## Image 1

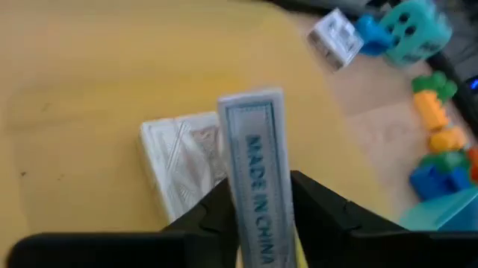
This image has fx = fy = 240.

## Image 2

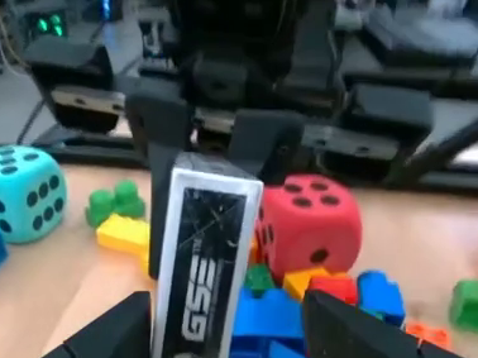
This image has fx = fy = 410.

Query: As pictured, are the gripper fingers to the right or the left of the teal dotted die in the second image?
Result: Right
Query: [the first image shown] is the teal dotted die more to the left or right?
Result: Right
